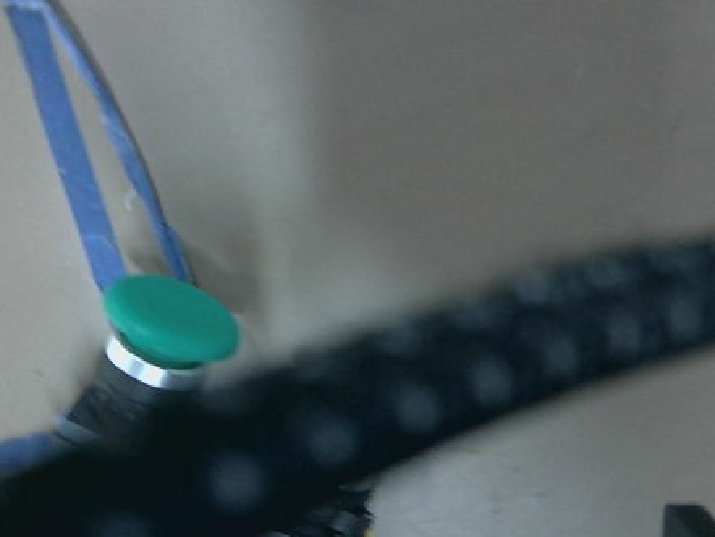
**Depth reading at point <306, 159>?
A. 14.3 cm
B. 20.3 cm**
B

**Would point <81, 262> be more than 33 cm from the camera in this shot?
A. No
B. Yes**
A

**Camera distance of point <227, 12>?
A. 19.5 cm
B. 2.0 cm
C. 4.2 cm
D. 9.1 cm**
A

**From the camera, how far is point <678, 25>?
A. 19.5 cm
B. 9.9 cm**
A

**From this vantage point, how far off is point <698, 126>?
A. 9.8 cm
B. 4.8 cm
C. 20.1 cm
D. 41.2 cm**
C

